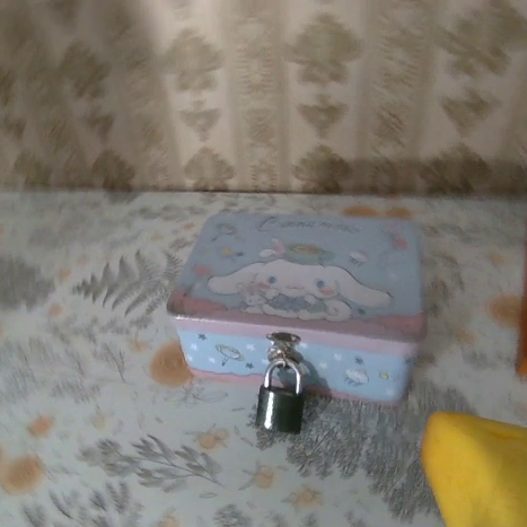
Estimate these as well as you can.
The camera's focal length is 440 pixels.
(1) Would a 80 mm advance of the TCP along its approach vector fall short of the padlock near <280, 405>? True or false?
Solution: true
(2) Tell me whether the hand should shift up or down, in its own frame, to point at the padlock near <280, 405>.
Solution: It's down in the gripper's frame.
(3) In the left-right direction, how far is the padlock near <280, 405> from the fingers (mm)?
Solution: It comes to 56 mm right.
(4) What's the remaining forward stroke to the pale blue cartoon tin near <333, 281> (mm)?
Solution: The pale blue cartoon tin is 211 mm ahead.
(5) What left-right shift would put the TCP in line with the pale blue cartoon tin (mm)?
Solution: For the pale blue cartoon tin: 96 mm right.
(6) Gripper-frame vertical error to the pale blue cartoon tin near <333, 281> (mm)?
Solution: It's 68 mm down in the gripper's frame.
